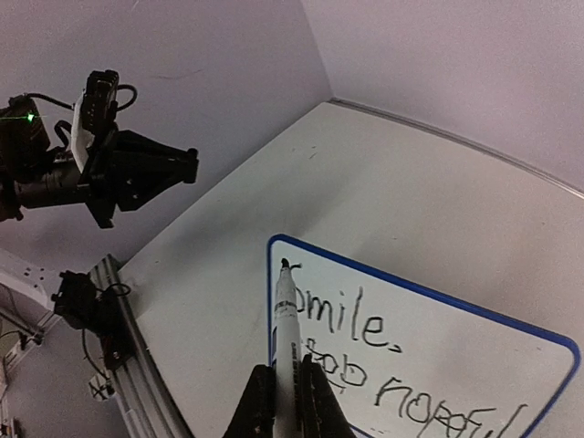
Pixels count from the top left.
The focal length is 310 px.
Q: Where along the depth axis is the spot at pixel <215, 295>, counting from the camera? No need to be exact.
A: ~21 inches
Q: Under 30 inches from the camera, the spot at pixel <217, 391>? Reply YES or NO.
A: YES
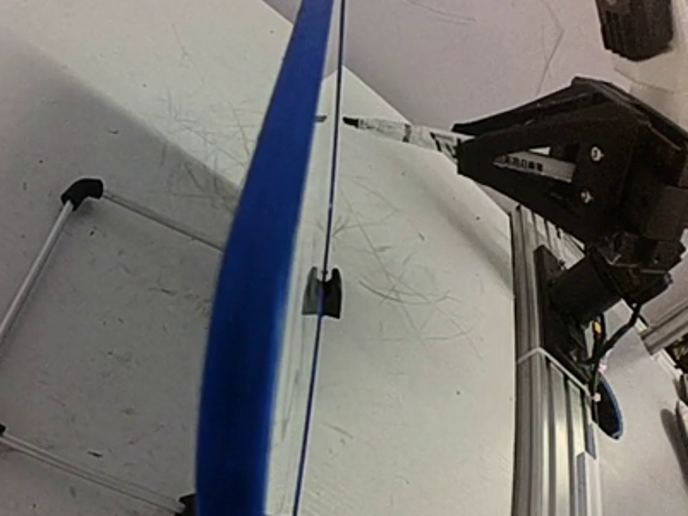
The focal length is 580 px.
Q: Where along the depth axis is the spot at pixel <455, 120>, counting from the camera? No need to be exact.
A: ~28 inches
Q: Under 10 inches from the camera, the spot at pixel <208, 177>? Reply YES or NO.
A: NO
